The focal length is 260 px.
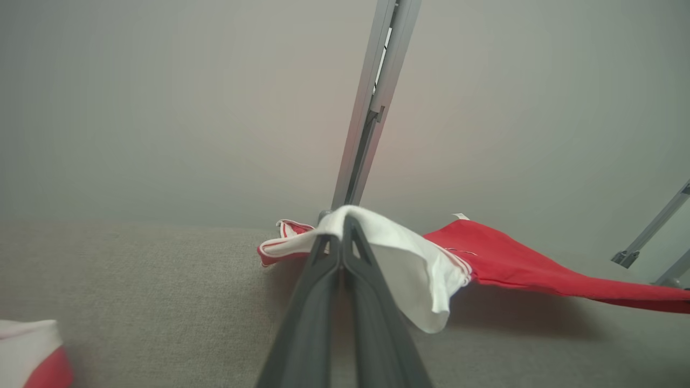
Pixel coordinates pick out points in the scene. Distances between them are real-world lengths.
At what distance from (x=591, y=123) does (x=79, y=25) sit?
1.045 meters

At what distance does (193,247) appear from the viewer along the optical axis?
0.288 metres

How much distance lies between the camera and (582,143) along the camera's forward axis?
646 mm

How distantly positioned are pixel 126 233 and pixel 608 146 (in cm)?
102.7

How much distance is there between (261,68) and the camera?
0.456 metres

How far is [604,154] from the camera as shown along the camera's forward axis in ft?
2.208

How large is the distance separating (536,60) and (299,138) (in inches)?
20.18

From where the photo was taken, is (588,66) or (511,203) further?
(511,203)

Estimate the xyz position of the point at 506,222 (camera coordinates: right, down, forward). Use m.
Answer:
(0.467, 0.047, 0.754)

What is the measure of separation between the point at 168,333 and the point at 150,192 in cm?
45.3

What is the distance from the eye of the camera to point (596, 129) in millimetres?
630

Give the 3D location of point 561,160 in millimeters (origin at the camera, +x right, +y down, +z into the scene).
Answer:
(562, -117, 666)

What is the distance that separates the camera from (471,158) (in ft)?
2.059

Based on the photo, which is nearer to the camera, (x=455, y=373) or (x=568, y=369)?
(x=455, y=373)

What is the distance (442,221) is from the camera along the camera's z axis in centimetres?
71.6

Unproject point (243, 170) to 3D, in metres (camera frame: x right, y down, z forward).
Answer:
(-0.211, -0.074, 0.548)

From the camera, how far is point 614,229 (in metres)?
0.841

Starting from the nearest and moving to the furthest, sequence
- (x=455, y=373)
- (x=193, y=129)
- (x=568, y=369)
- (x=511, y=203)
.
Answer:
(x=455, y=373) < (x=568, y=369) < (x=193, y=129) < (x=511, y=203)

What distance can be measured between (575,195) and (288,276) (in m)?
0.865

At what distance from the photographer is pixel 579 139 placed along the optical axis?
63.9 centimetres

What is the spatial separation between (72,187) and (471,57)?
32.95 inches

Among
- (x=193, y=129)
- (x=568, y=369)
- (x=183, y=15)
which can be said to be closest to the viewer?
(x=568, y=369)

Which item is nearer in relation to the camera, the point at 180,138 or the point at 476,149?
the point at 180,138
